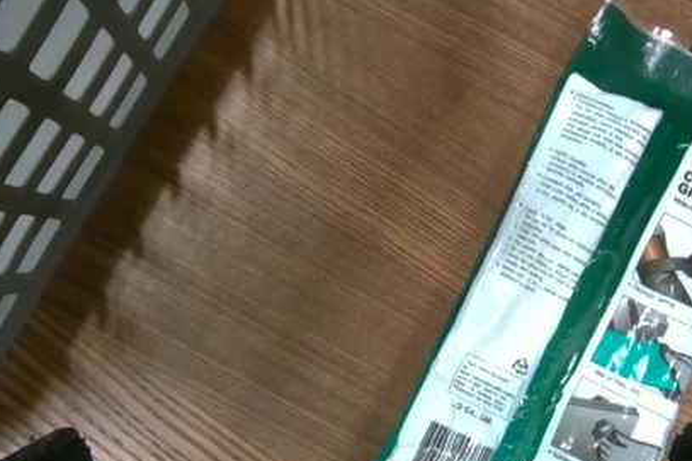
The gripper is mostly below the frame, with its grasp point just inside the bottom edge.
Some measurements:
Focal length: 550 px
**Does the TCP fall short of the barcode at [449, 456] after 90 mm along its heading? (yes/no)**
yes

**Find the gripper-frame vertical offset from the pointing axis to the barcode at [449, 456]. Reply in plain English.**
Move 130 mm down.

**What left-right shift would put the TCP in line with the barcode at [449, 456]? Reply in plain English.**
Approximately 33 mm right.

